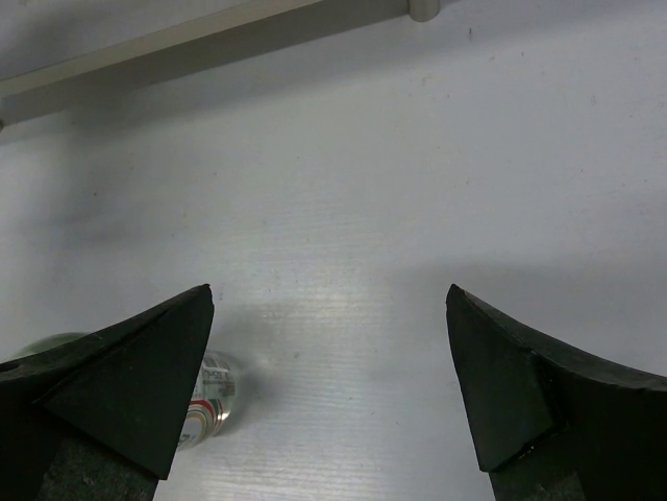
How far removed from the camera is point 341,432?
0.250m

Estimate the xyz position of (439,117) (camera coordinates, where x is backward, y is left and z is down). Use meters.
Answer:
(-0.294, -0.070, -0.094)

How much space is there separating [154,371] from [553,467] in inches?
3.68

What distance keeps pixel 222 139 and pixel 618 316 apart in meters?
0.310

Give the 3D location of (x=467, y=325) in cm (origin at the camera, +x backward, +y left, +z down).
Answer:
(-12.4, -3.8, 2.3)

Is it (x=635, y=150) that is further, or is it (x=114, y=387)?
(x=635, y=150)

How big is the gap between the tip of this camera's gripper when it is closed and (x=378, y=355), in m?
0.122

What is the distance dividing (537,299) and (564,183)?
0.251 feet

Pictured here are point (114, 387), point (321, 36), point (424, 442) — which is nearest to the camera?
point (114, 387)

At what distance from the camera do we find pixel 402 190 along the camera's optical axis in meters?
0.285

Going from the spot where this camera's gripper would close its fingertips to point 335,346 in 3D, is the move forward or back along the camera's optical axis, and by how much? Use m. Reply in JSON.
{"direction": "forward", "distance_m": 0.118}

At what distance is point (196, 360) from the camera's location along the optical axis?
5.33 inches

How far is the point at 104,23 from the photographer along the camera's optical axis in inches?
13.09

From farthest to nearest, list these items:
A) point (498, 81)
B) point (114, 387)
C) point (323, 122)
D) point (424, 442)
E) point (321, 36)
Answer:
point (321, 36)
point (323, 122)
point (498, 81)
point (424, 442)
point (114, 387)

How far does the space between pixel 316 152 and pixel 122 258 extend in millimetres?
183

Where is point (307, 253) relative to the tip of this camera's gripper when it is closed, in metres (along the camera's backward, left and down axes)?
(-0.142, 0.019, -0.015)

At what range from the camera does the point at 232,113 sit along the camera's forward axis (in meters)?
0.349

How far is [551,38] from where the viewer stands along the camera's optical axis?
11.33 inches

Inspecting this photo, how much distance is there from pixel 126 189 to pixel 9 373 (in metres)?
0.324

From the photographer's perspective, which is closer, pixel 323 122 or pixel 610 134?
pixel 610 134

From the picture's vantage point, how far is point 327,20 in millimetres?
350

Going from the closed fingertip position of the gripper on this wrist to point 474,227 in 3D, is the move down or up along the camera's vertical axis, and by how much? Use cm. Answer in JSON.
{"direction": "up", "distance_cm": 3.2}

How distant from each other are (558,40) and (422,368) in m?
0.246

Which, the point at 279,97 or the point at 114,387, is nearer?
the point at 114,387

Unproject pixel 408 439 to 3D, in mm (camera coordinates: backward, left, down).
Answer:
(-238, -38, 112)

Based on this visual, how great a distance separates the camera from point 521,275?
247 millimetres

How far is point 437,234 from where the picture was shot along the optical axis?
0.884 ft
